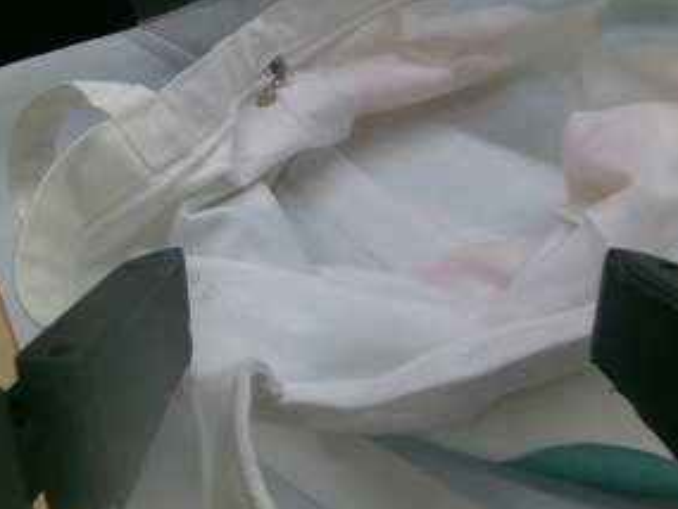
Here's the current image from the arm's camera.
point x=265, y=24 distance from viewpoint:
0.278 m
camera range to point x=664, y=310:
0.077 m
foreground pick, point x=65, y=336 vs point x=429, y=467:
point x=65, y=336
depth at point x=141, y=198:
0.213 m
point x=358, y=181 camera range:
0.272 m
